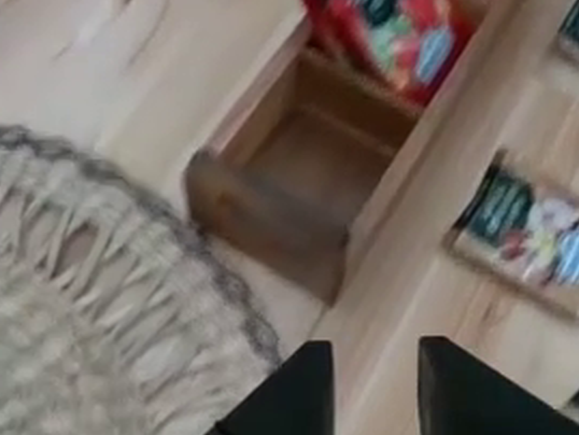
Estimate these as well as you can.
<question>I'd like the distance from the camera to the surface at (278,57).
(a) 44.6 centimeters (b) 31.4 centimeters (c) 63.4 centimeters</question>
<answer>(b)</answer>
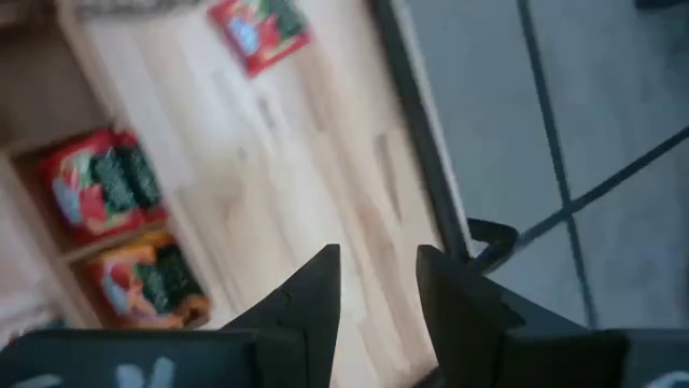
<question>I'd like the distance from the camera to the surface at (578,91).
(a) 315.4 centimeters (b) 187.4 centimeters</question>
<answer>(b)</answer>
